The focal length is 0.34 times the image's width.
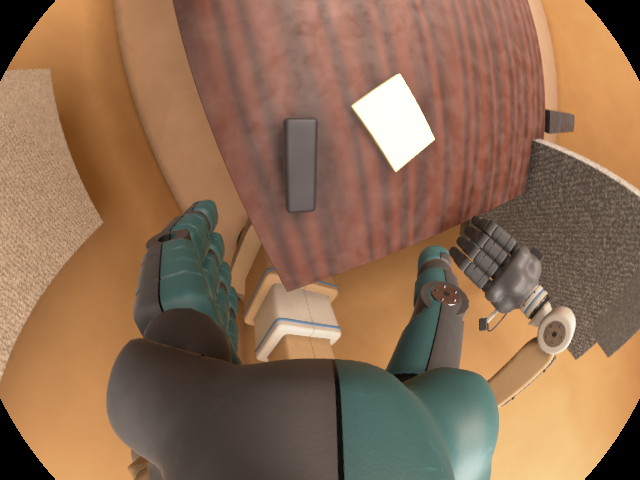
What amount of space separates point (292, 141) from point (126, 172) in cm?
81.0

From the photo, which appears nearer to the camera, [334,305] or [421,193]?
[421,193]

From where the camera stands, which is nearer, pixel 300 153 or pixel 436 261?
pixel 436 261

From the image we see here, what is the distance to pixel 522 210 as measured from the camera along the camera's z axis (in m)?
0.494

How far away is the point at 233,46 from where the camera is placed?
0.597 ft

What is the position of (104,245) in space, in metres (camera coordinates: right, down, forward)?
(-0.650, 0.017, 0.416)

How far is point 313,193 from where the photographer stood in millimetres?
285

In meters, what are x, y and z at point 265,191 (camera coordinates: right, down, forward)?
(-0.080, -0.072, 0.306)

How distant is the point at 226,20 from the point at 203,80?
94mm

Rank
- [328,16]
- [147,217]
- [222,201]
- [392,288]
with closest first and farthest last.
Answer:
[328,16] < [147,217] < [222,201] < [392,288]

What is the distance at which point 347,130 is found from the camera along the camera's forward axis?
28.3 centimetres

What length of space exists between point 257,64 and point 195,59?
8.7cm

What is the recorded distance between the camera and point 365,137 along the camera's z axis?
0.294 meters

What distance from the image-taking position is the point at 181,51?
0.565 meters

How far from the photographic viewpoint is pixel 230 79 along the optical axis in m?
0.208

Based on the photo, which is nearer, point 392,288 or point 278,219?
point 278,219

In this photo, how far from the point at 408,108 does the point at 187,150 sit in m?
0.994

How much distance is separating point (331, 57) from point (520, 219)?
76.1 centimetres

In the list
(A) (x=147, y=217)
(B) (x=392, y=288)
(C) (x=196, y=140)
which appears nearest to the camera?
(A) (x=147, y=217)

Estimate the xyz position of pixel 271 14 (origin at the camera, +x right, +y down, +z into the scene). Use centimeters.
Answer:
(-6.4, -29.7, 16.5)

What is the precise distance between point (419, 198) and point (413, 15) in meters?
0.344

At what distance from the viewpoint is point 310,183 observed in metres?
0.277

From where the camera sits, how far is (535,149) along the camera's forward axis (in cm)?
36.2
